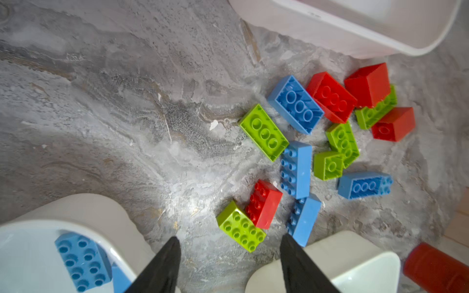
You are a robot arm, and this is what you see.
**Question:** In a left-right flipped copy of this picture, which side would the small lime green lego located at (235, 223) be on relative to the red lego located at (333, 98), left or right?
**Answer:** Right.

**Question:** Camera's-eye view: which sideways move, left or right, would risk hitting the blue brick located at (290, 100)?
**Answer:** Right.

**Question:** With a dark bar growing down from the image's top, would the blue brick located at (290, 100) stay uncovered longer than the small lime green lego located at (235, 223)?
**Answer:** No.

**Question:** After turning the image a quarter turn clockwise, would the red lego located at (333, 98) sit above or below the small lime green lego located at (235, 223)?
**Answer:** Below.

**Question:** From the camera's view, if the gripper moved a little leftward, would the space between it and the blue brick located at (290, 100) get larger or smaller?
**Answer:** Larger.

